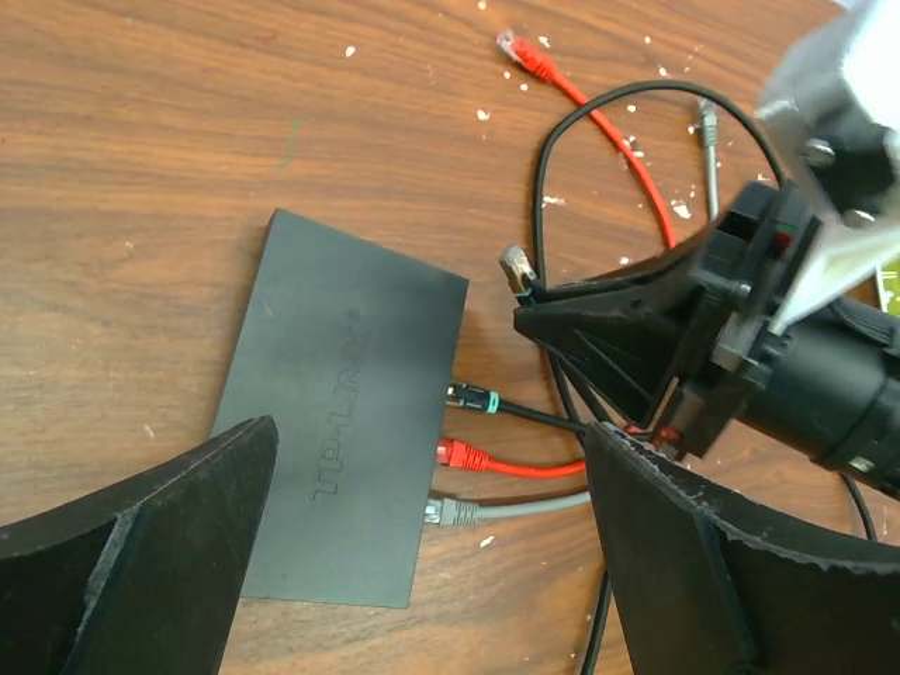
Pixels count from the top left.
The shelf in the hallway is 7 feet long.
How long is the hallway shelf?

The hallway shelf is 7 feet long.

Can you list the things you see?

TP-Link box, network cables, robot arm, gripper jaws, wooden table

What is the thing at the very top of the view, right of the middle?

It's the plug on the end of a red network cable.

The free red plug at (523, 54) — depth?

0.339 metres

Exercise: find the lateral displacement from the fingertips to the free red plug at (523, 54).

0.051 metres to the right

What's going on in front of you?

A black robot gripper is by a cable plug over a wooden table, next to a dark TP-Link box with black, red and grey cables at its side.

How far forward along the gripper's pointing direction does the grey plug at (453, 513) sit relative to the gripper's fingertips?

0.037 metres

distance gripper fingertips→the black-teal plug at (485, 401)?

0.138 metres

